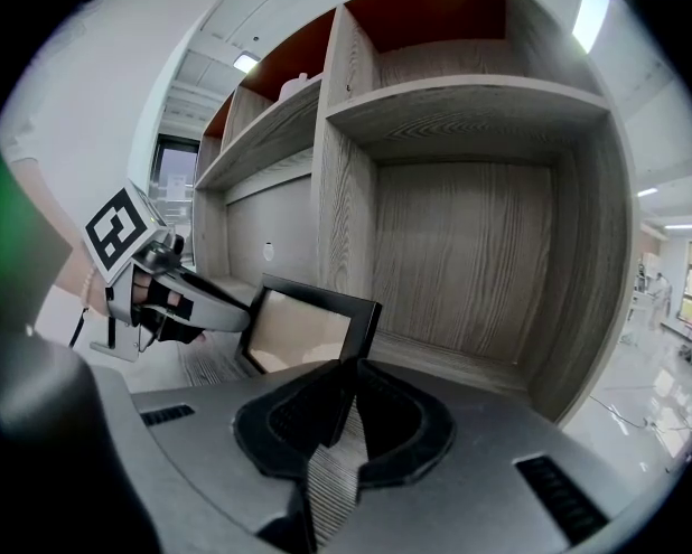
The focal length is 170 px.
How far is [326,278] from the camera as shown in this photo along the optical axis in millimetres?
173

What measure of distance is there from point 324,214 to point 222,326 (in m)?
0.15

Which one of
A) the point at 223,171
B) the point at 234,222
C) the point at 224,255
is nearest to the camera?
the point at 223,171

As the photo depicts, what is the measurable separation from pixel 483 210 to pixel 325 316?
0.744 ft

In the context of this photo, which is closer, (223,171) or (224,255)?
(223,171)

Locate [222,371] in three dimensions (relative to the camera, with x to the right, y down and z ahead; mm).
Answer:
(-146, 110, 158)

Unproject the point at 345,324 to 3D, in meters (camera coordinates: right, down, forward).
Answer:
(0.000, 0.035, 0.122)

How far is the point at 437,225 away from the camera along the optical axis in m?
0.21

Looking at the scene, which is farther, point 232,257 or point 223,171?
point 232,257

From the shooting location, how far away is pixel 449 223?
0.651 feet

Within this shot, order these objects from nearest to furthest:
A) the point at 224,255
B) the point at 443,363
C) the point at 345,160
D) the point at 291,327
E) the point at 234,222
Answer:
1. the point at 291,327
2. the point at 345,160
3. the point at 443,363
4. the point at 234,222
5. the point at 224,255

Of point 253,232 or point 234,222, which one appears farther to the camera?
point 234,222

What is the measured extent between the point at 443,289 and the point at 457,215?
0.10 metres

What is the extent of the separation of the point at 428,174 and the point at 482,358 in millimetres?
274

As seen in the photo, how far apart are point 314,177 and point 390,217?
5.49 inches

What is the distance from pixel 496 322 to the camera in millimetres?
179

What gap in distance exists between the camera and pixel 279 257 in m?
0.41

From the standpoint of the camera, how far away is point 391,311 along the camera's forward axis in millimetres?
268

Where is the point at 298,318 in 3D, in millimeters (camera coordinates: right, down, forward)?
(-41, 36, 141)

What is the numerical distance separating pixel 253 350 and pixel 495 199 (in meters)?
0.33

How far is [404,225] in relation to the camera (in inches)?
9.20

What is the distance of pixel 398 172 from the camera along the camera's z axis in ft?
0.73

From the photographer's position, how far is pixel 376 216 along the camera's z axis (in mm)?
254
